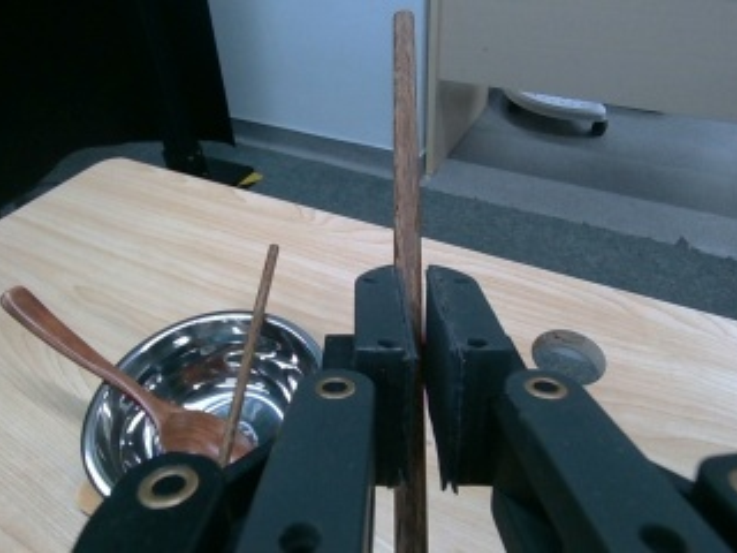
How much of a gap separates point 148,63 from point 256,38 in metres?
0.432

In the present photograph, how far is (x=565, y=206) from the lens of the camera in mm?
1474

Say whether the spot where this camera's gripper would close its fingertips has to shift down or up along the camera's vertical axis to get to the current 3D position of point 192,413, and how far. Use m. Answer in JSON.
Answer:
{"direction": "down", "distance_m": 0.074}

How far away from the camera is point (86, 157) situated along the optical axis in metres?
1.460

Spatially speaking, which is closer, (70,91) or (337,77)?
(70,91)

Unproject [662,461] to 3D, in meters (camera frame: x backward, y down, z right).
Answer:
(-0.289, 0.108, 0.171)

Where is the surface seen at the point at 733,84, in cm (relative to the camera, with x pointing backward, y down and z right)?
(-112.0, -43.5, 82.6)

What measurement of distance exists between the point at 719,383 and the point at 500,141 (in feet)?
5.147

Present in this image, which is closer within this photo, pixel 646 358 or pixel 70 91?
pixel 646 358

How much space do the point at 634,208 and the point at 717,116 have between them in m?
0.333

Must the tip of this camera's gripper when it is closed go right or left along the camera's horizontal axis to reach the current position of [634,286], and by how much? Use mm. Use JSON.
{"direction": "right", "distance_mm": 641}

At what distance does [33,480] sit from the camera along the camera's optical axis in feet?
0.980

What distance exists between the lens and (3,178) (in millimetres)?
1145

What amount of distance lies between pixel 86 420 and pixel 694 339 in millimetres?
396

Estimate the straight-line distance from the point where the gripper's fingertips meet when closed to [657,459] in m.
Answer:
0.260

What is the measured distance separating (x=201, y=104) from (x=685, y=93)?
1.265 meters

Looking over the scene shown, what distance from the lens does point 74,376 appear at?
35.6cm

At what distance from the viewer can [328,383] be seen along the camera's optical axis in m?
0.071

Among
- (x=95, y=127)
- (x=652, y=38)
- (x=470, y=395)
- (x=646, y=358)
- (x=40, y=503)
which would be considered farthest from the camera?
(x=95, y=127)

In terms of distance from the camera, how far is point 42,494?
0.292m

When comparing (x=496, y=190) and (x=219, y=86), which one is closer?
(x=219, y=86)

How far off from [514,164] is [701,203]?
0.555m

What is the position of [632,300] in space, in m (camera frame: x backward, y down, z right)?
(-0.386, 0.019, 0.204)

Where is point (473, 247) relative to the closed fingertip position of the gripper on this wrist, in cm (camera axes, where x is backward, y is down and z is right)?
(-124.6, -8.4, 27.6)

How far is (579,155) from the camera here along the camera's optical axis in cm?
168.9

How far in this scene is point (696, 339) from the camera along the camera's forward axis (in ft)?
1.165

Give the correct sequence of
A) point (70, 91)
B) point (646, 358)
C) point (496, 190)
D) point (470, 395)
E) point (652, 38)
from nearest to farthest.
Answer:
point (470, 395) < point (646, 358) < point (652, 38) < point (70, 91) < point (496, 190)
